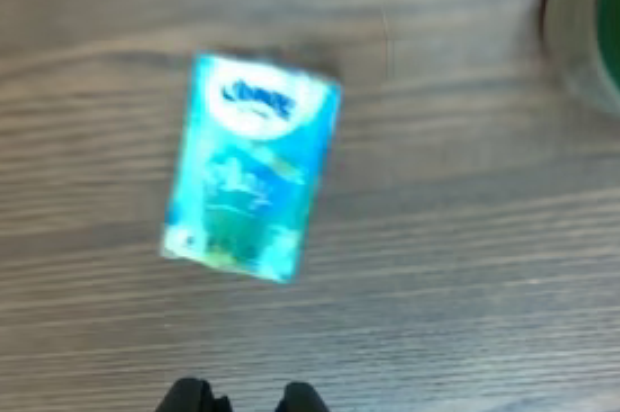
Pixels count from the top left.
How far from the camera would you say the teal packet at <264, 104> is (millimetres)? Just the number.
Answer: 251
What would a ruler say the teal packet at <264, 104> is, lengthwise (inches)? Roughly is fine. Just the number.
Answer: 3
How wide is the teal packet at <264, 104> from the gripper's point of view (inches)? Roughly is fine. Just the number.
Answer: 2
